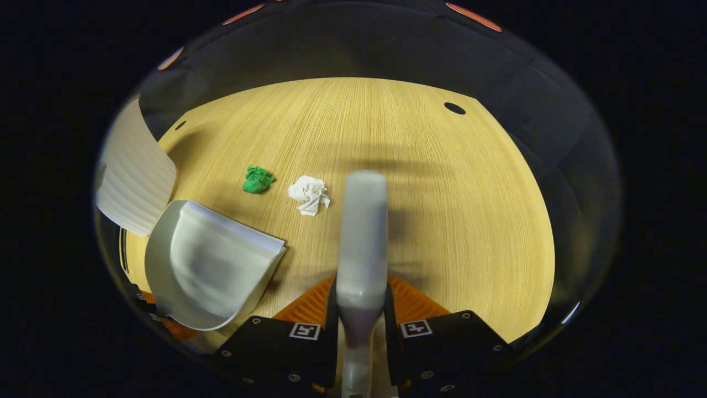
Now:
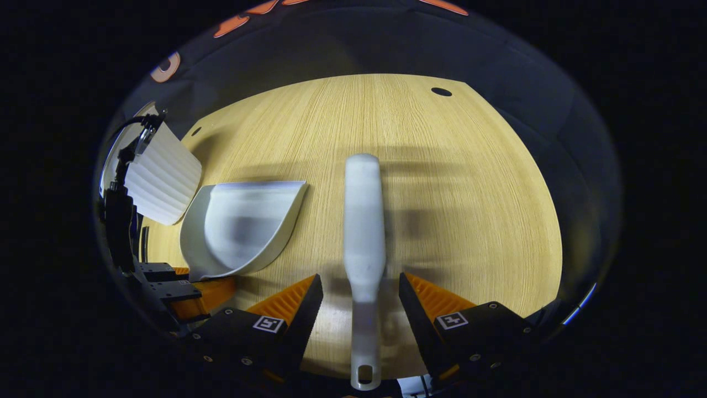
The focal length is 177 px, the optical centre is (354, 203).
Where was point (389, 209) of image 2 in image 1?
hidden
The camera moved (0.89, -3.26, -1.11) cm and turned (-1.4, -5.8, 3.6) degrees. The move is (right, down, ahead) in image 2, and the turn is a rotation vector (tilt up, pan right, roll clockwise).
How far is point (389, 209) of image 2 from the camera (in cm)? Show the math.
In image 1: hidden, so can't triangulate
Depth ≈ 19.2 cm
